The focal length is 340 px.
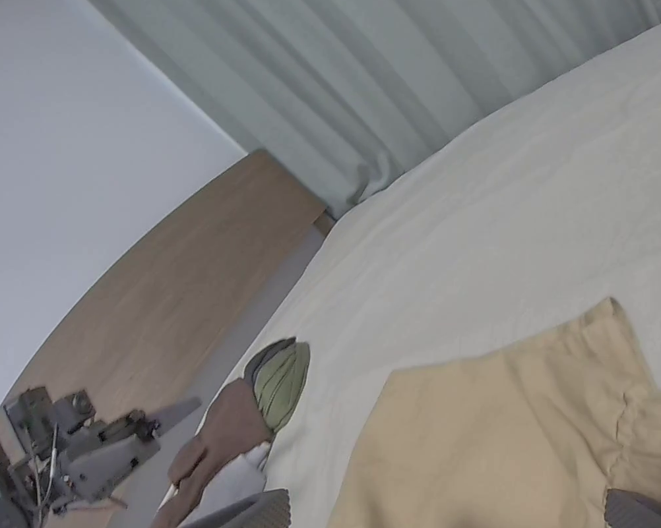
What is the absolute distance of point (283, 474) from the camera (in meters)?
0.378

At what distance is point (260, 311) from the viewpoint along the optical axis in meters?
1.201

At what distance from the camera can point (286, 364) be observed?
560mm

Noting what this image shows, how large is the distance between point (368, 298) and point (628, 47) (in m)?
0.871

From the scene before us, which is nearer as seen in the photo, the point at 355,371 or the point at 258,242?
the point at 355,371

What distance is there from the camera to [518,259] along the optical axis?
11.69 inches

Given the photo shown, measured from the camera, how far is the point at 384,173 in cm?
132.8

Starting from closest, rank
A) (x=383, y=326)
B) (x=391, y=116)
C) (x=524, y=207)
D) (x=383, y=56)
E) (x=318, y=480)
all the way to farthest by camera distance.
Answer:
(x=318, y=480)
(x=524, y=207)
(x=383, y=326)
(x=383, y=56)
(x=391, y=116)

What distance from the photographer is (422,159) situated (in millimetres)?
1232

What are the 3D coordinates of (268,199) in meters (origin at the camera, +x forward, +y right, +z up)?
(1.407, -0.249, 0.253)

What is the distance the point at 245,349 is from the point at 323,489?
2.842ft

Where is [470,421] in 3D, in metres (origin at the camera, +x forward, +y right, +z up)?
(0.170, 0.076, -0.090)

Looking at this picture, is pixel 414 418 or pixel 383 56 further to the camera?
pixel 383 56

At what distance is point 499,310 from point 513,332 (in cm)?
3.8

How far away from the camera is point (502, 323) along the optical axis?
248mm

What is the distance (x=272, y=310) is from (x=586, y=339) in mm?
1134

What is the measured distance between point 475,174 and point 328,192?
88.7 cm

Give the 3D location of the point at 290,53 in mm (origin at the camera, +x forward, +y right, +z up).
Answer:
(1205, -181, 756)

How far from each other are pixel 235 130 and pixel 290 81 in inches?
13.17

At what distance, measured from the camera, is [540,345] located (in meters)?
0.178

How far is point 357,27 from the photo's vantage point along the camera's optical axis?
3.335 feet

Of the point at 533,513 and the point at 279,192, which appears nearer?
the point at 533,513

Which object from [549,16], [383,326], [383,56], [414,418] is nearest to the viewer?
[414,418]
